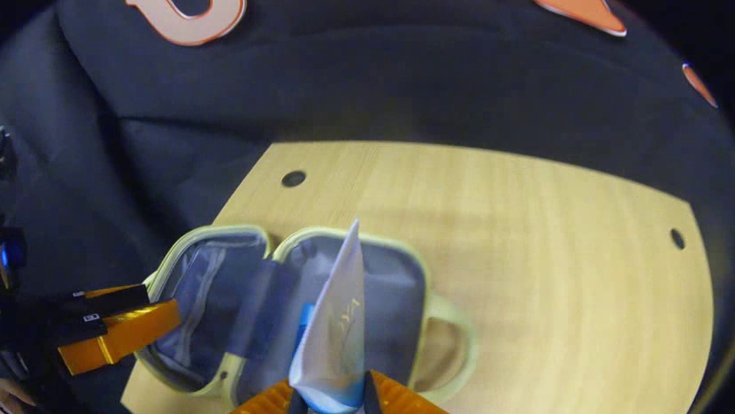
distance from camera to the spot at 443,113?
roughly 463 mm
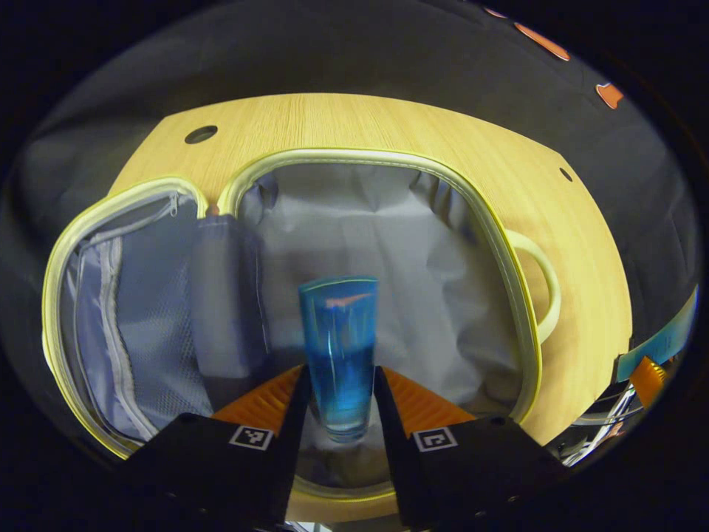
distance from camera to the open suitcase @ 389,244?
roughly 228 mm
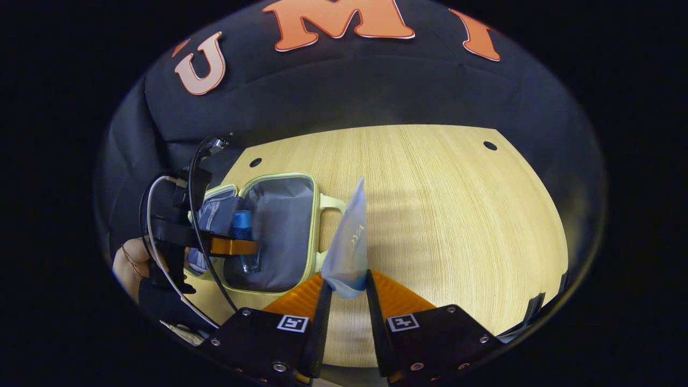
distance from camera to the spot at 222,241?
roughly 204 mm
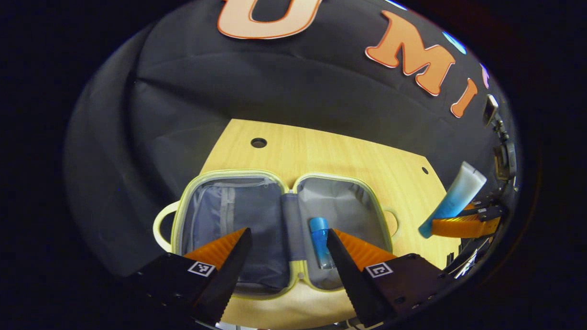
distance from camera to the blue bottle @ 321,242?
roughly 288 mm
